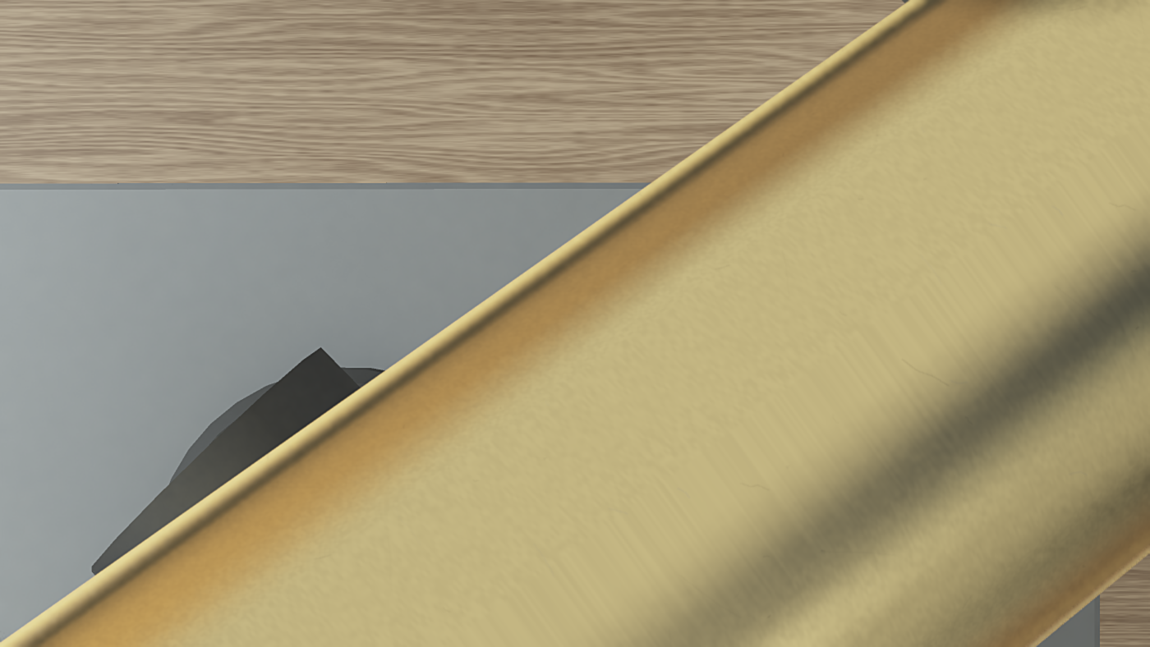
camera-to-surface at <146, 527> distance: 81.4 cm
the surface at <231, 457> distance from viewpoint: 81.0 cm
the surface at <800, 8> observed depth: 174.9 cm
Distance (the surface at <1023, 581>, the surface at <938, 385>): 2.5 cm
